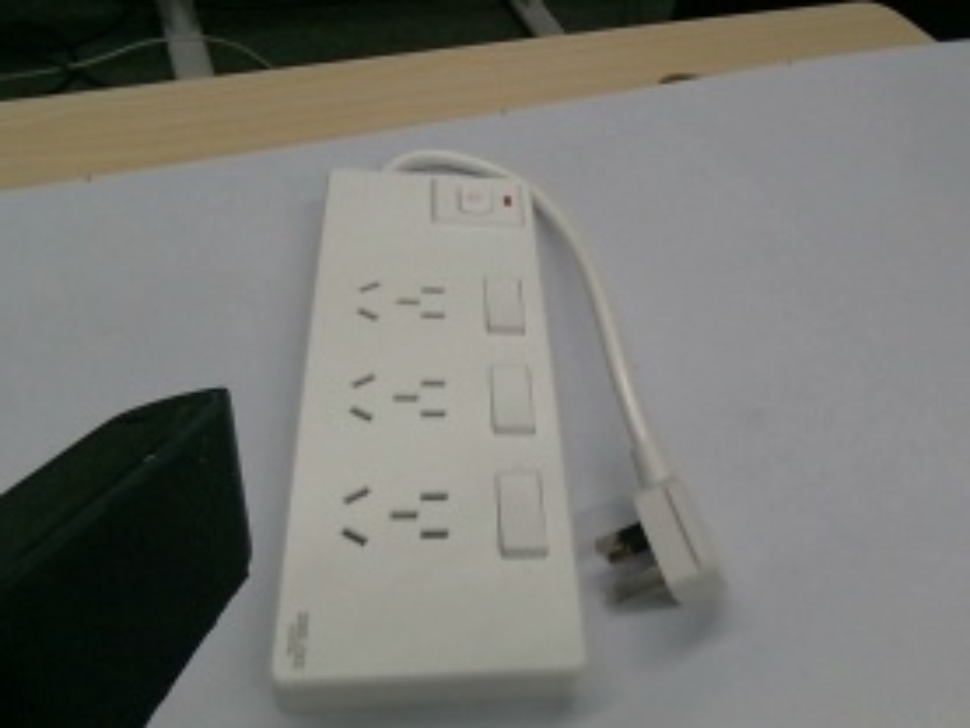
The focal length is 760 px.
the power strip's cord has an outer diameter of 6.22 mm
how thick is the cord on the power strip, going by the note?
the cord is 6.22 mm in diameter.
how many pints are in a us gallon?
there are 8 pints in a us gallon.
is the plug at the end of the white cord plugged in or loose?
loose, not plugged in
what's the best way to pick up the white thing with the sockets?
grip its body, not the cord
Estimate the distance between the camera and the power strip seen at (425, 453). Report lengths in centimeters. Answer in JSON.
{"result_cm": 24.2}
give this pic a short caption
white power strip on a pale tabletop
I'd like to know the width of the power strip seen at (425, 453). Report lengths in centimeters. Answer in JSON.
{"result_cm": 8.3}
